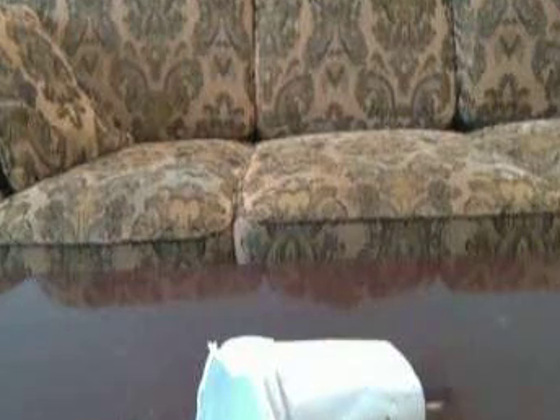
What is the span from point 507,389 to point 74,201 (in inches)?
31.39

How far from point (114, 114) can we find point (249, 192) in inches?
23.31

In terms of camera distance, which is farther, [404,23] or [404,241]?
[404,23]

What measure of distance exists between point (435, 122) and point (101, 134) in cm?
82.0

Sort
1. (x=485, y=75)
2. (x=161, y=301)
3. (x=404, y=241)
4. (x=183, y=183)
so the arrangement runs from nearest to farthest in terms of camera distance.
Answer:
(x=161, y=301), (x=404, y=241), (x=183, y=183), (x=485, y=75)

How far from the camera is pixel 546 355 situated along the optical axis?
0.383 metres

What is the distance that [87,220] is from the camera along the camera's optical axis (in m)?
0.904

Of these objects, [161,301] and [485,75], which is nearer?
[161,301]

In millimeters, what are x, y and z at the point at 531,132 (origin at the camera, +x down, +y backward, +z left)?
(-125, -1227, -550)

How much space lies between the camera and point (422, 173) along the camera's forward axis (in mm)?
939

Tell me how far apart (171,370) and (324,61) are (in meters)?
1.098

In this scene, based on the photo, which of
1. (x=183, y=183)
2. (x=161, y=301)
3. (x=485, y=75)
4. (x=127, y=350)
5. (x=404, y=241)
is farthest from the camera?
(x=485, y=75)

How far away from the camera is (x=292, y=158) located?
43.31 inches

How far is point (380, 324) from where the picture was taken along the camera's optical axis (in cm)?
43.3

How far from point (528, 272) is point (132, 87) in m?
1.116

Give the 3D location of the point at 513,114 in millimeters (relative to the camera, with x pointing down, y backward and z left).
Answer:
(-171, -1362, -566)

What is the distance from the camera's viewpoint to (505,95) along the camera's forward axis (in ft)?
4.477

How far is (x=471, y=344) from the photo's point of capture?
398mm

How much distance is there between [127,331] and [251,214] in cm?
47.4

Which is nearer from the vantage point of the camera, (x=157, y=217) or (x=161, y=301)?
(x=161, y=301)

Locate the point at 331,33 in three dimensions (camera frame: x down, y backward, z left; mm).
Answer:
(-335, -1397, -126)

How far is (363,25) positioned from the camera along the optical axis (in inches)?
54.94

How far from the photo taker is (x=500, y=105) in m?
1.365
